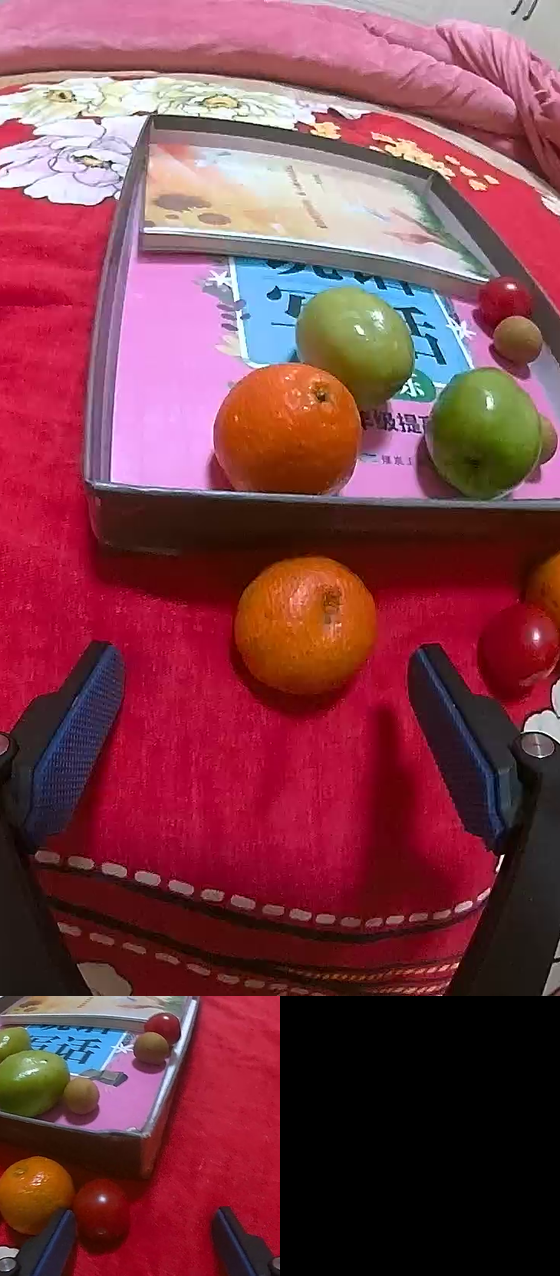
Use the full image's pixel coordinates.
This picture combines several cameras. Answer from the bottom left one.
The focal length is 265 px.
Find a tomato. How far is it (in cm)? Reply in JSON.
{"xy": [101, 1213], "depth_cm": 11.5}
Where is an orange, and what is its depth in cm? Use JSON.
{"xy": [33, 1193], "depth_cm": 11.5}
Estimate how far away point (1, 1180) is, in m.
0.12
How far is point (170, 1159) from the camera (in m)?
0.15
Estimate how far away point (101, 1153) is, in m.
0.13
